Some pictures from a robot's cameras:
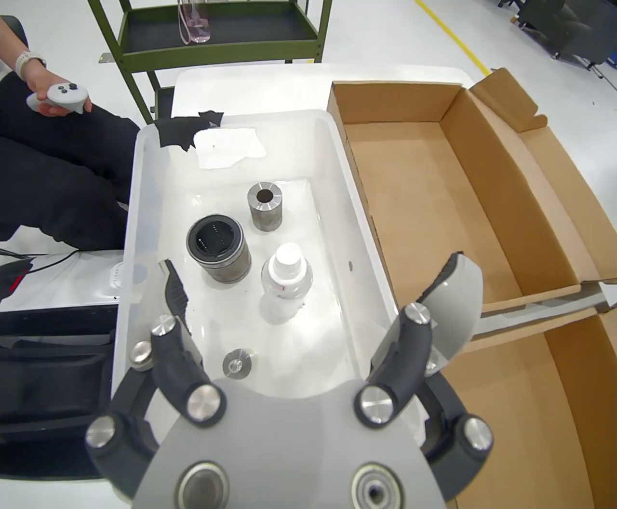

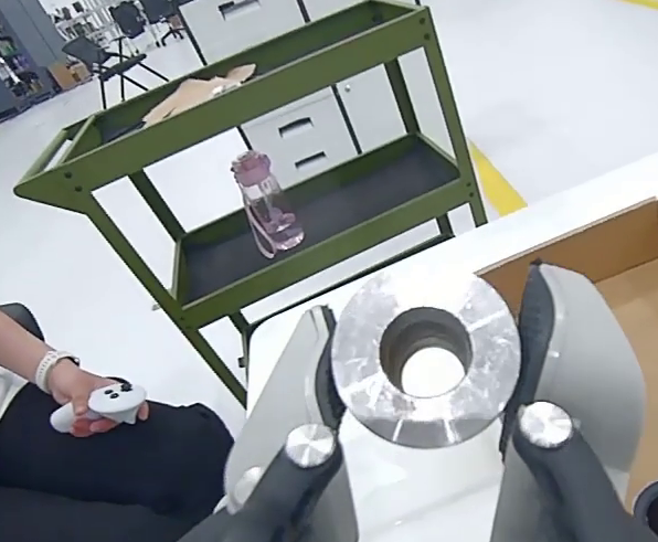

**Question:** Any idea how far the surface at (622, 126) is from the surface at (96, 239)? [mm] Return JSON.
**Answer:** {"value_mm": 2466}

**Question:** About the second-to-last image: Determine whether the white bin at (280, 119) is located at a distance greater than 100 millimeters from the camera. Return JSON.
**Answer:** {"value": true}

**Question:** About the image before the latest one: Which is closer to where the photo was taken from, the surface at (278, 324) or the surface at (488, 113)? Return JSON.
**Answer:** {"value": "surface at (278, 324)"}

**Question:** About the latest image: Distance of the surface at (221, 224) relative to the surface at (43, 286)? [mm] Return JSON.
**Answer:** {"value_mm": 1679}

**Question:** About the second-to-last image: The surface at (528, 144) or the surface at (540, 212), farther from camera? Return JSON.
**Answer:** {"value": "surface at (528, 144)"}

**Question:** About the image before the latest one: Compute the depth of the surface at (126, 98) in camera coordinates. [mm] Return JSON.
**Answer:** {"value_mm": 1195}

